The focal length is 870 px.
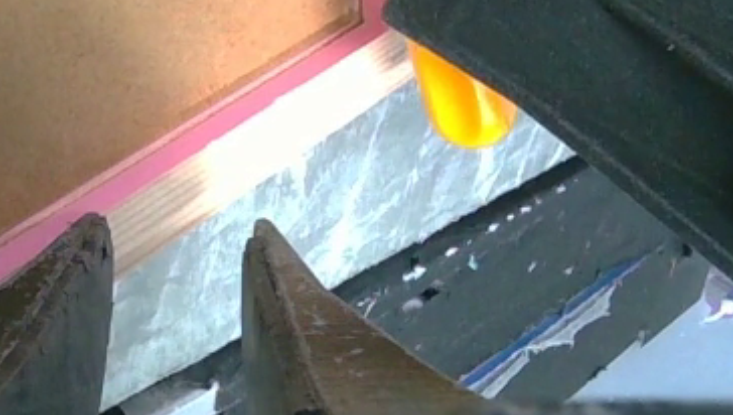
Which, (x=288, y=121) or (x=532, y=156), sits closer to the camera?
(x=288, y=121)

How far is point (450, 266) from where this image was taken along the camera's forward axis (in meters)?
0.290

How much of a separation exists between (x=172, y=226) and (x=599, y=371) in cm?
29.9

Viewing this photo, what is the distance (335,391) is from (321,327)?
0.019 metres

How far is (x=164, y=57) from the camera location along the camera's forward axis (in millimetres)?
156

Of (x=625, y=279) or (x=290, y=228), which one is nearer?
(x=290, y=228)

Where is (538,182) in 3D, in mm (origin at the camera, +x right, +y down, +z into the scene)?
(59, -10, 324)

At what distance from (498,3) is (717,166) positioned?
0.141 ft

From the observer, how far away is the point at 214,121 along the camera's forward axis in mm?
166

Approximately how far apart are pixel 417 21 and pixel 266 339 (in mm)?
80

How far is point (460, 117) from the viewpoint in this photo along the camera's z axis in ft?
0.559

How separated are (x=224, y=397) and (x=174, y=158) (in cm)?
8.8

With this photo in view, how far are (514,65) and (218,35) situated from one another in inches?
2.16

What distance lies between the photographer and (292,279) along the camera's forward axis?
4.48 inches

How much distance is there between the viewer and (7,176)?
139mm

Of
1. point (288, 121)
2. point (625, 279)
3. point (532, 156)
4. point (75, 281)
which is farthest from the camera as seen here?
point (625, 279)

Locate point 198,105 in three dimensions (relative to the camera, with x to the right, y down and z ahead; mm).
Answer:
(-33, -20, 168)

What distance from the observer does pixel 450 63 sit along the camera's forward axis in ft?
0.527

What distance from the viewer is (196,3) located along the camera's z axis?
0.157m

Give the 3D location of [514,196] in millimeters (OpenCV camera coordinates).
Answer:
(49, -5, 315)

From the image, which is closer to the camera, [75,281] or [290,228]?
[75,281]

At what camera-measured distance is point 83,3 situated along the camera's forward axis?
0.138 metres

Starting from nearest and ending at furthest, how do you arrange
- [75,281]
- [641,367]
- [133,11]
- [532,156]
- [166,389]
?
[75,281]
[133,11]
[166,389]
[532,156]
[641,367]
